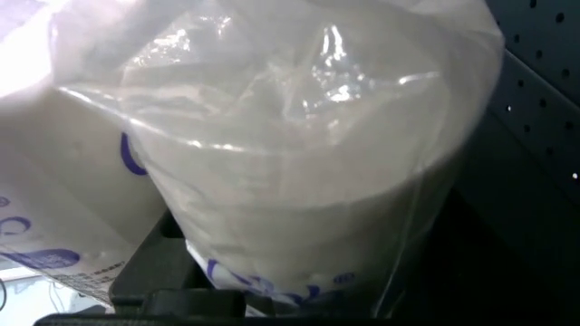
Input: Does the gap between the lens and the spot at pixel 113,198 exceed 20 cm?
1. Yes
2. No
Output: 2
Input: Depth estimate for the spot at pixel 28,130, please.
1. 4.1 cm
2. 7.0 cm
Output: 2
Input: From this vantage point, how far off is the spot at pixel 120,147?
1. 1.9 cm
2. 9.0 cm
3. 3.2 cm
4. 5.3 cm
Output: 2
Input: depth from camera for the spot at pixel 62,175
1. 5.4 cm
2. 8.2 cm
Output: 2
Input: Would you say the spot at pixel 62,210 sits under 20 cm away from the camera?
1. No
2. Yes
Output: 2
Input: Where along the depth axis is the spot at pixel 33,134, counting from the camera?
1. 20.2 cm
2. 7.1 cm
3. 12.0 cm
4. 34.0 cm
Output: 2
